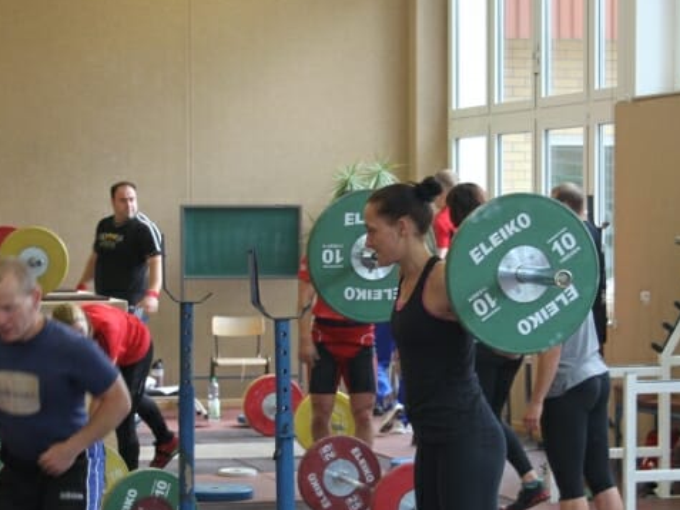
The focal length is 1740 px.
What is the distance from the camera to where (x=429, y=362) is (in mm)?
4136

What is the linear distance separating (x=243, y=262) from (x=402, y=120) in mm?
1699

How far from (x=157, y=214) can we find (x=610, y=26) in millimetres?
3827

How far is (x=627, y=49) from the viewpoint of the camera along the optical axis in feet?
32.6

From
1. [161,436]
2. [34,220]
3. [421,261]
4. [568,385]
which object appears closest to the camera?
[421,261]

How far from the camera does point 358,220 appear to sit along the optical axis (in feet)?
15.3

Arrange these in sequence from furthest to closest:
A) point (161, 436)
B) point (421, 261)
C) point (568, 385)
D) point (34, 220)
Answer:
point (34, 220)
point (161, 436)
point (568, 385)
point (421, 261)

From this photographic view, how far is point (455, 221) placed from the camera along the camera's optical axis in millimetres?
5883

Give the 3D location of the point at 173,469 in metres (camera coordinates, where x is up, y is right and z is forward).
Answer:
(-1.05, -0.82, 8.56)

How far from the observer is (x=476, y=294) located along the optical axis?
13.2ft

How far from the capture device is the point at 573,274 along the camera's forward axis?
419 centimetres

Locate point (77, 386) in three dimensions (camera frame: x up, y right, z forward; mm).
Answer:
(-350, -694, 4638)

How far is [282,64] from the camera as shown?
43.2 ft

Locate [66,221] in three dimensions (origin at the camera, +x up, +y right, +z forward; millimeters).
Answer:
(240, -1982, 12744)

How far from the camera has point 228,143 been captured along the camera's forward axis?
13.0 metres

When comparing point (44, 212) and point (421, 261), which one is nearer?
point (421, 261)

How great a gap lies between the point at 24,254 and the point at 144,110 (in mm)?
4080

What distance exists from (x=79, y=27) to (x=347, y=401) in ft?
15.9

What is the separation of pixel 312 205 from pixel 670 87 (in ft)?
13.2

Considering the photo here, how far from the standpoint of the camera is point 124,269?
10.1 m

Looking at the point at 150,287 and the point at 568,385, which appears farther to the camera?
the point at 150,287

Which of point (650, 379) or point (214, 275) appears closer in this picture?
point (650, 379)

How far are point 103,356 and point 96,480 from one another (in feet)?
2.93
